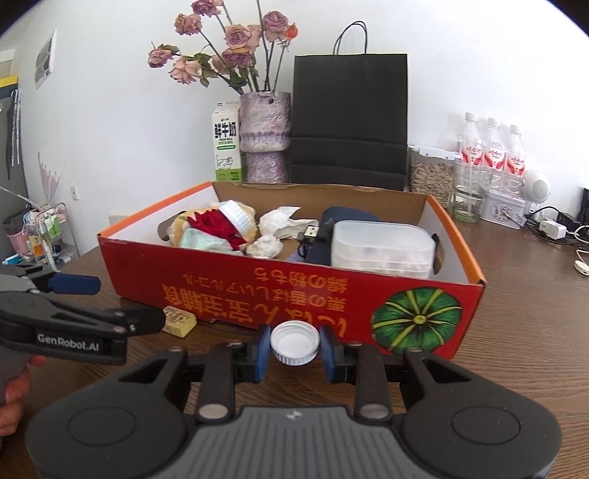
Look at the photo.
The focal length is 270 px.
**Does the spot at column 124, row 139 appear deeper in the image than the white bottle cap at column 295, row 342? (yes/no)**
yes

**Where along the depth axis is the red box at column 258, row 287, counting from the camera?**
180mm

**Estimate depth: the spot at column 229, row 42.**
396mm

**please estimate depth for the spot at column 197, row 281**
195mm

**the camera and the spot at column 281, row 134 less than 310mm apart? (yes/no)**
no

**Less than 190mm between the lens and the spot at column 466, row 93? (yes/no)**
no

